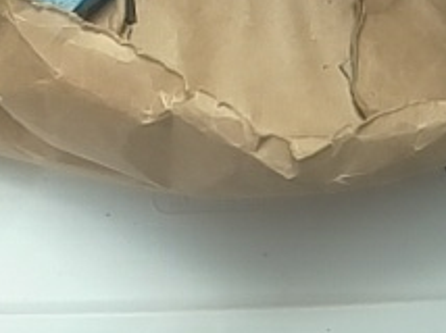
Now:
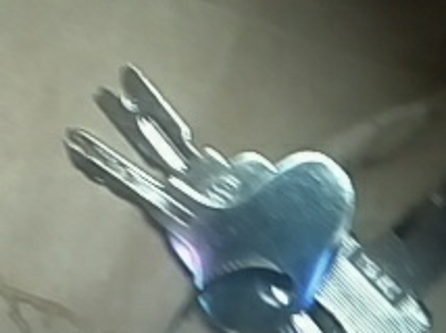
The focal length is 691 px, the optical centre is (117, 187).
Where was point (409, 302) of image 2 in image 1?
out of view
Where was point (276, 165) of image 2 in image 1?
out of view
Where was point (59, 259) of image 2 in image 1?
out of view
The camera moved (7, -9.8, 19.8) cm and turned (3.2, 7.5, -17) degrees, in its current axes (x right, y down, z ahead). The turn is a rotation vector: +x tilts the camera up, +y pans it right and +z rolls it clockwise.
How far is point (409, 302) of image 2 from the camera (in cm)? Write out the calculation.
Match in image 1: out of view, so can't triangulate
Depth by eye ≈ 12.0 cm
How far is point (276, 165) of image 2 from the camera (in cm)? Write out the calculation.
Match in image 1: out of view, so can't triangulate
Depth by eye ≈ 12.3 cm
